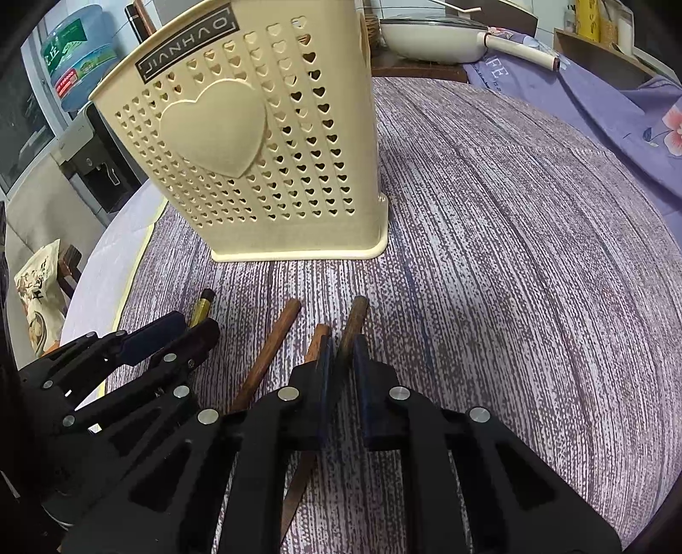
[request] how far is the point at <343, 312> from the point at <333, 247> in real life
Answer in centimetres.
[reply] It's about 4.1 centimeters.
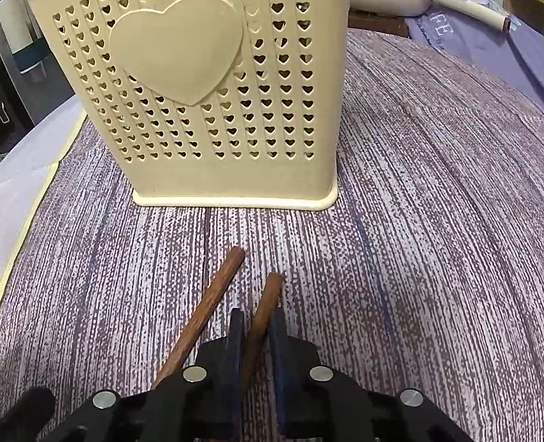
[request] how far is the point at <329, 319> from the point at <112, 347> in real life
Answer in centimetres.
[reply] It's about 10.8 centimeters.
